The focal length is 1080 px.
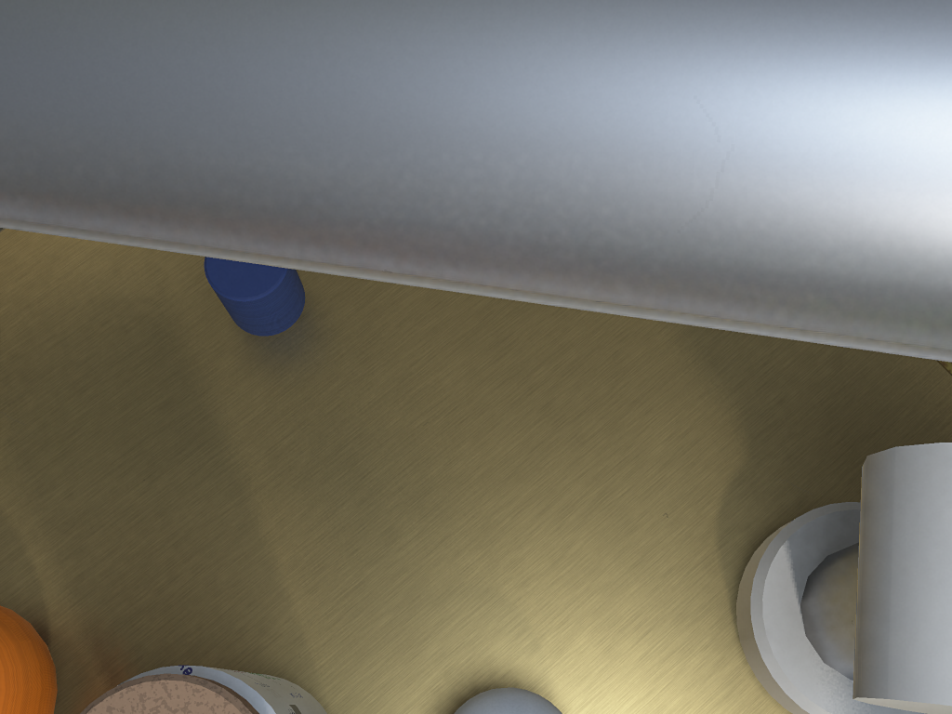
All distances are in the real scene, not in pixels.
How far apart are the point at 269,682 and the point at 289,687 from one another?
3.5 cm

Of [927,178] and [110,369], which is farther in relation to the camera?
[110,369]

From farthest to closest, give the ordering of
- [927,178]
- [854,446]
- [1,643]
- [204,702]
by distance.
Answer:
1. [854,446]
2. [1,643]
3. [204,702]
4. [927,178]

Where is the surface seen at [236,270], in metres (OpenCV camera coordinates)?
(-0.107, -0.039, 0.484)

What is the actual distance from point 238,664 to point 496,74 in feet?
1.361

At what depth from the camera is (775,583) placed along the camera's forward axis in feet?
1.496

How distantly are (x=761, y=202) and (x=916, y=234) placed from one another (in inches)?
0.62

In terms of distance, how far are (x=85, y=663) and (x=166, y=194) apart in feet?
1.320

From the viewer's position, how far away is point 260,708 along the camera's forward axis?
35.4 cm

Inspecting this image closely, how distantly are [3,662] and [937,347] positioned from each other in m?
0.402

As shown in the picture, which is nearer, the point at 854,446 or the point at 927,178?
the point at 927,178

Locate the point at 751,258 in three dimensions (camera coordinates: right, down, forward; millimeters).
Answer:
(30, -11, 118)

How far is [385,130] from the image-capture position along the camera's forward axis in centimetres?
12.1

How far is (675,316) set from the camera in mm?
135

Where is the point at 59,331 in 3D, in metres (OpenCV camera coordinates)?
(-0.203, -0.012, 0.529)

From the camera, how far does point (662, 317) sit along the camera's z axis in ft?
0.454

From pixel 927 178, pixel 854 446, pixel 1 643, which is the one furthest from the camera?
pixel 854 446

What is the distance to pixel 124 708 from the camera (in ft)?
1.109

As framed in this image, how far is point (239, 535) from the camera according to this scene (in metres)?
0.498

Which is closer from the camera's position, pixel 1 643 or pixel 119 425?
pixel 1 643

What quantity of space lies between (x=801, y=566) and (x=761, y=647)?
3.8 centimetres

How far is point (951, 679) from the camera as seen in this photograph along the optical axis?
31.6 centimetres

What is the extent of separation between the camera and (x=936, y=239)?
111 millimetres
